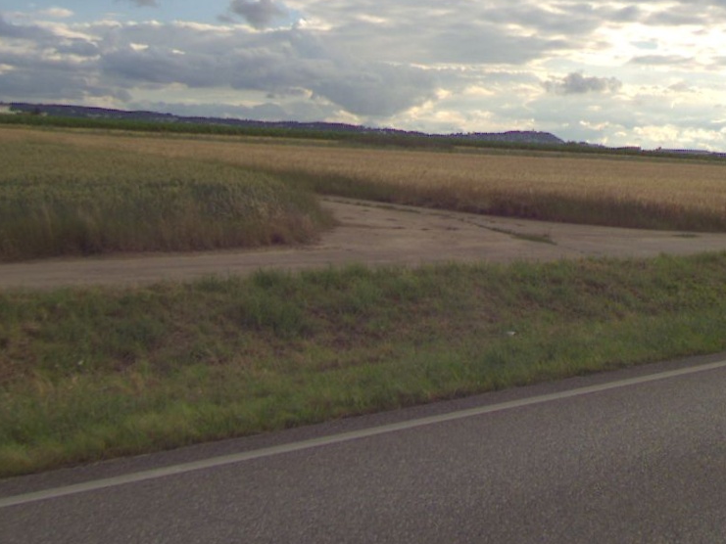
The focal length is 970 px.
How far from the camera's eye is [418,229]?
19.8m

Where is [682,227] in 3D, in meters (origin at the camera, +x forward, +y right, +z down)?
(23.52, 7.93, -1.04)

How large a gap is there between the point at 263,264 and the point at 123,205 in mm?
2755

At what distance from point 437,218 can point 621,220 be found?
506cm

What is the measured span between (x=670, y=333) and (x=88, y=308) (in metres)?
5.49

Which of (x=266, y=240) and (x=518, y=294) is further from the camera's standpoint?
(x=266, y=240)

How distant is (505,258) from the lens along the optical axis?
15419 mm

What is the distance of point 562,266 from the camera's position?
1388cm

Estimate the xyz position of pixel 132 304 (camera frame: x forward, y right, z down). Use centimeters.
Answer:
(1004, -227, 29)

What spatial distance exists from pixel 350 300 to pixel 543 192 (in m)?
15.6

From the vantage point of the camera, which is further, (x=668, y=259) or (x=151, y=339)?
(x=668, y=259)

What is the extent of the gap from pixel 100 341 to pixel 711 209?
61.3 ft

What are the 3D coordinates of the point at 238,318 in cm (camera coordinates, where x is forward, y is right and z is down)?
(1028, -126, 45)

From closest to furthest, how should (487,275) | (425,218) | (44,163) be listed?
1. (487,275)
2. (44,163)
3. (425,218)

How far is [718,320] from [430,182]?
17425 millimetres

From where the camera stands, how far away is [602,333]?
9780 millimetres

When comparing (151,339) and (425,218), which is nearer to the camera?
(151,339)

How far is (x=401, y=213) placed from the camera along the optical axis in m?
23.3

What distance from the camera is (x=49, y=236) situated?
13.5 meters

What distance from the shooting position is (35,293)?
32.9 feet

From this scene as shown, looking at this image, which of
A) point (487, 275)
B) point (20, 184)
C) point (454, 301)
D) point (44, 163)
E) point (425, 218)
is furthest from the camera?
point (425, 218)

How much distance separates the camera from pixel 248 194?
753 inches

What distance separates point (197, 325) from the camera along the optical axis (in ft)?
32.6
